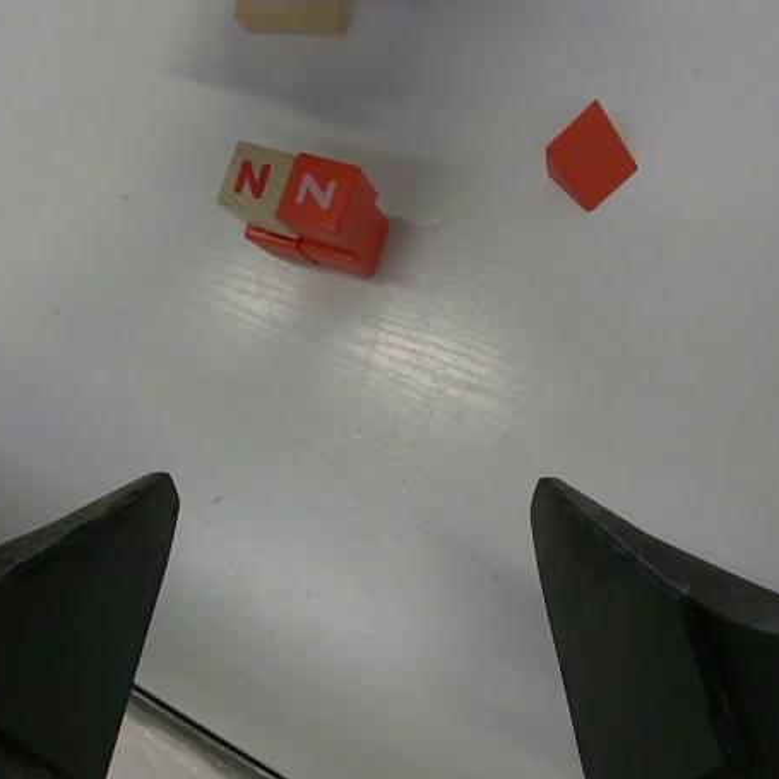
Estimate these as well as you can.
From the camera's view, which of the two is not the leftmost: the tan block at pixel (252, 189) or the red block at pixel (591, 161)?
the red block
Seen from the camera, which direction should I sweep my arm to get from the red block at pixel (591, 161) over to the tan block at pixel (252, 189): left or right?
left
